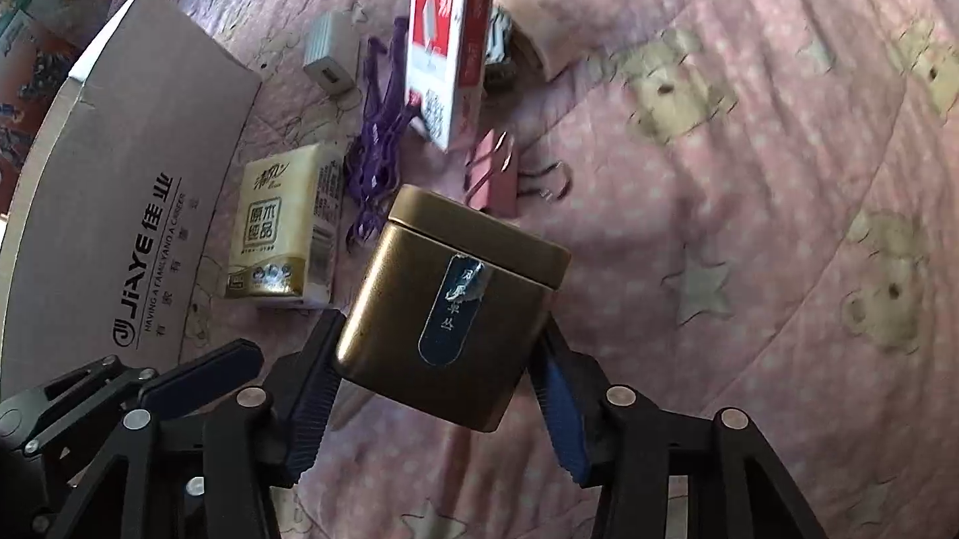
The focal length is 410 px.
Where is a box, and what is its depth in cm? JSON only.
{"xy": [448, 1], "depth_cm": 13.2}
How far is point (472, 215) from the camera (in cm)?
9.5
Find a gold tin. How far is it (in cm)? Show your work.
Location: (455, 296)
Opposite edges: (365, 276), (532, 344)
Apparent size = √((532 - 365)² + (344 - 276)²) = 180 px
True size ≈ 4.4 cm
Depth = focal length × true size / apparent size = 410 × 4.4 / 180 = 10.0 cm
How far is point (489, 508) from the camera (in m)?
0.114
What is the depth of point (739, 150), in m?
0.119
